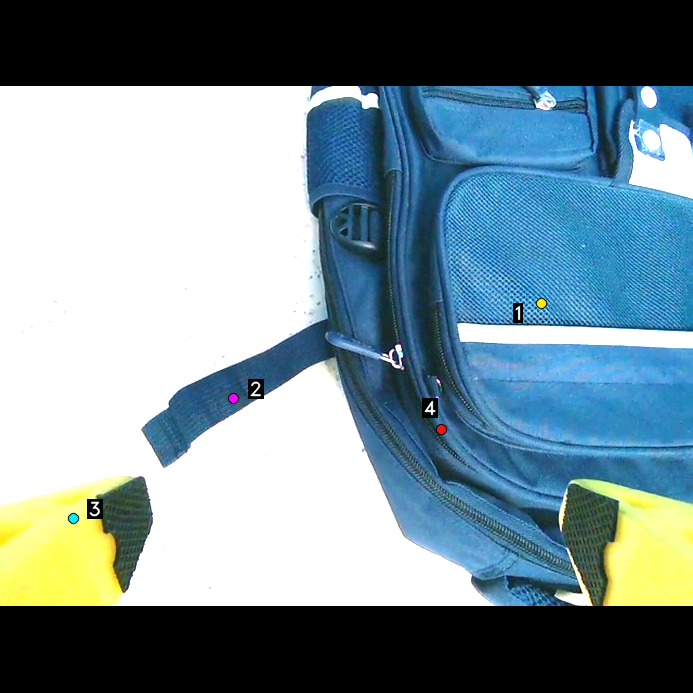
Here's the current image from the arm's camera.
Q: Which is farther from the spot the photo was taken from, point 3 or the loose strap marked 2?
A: The farther one is the loose strap marked 2.
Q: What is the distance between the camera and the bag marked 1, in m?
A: Estimated at 0.219 m.
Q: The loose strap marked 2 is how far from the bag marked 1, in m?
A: approx 0.170 m
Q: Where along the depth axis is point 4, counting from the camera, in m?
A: That's 0.208 m.
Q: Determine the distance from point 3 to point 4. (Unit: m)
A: They're about 0.167 m apart.
